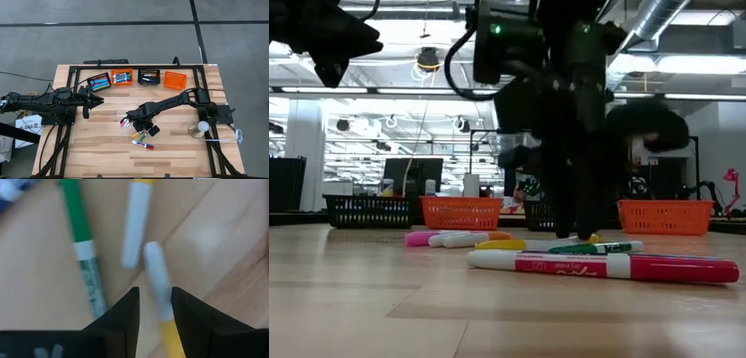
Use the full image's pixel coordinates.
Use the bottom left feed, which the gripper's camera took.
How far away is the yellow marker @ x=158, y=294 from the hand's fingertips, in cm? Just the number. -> 0.6
